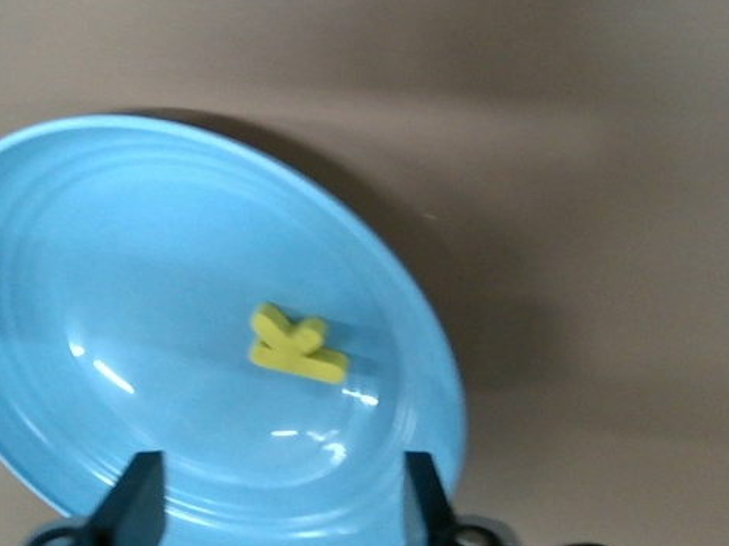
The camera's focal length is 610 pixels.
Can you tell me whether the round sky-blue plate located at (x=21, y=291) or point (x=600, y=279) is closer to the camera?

Point (x=600, y=279)

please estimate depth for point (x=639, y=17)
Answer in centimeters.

About 15.0 centimeters

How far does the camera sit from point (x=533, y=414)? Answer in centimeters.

About 21.4 centimeters

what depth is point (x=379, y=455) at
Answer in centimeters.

About 21.7 centimeters

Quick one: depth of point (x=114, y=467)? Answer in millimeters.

About 252 millimeters

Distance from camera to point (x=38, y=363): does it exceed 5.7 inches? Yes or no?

Yes

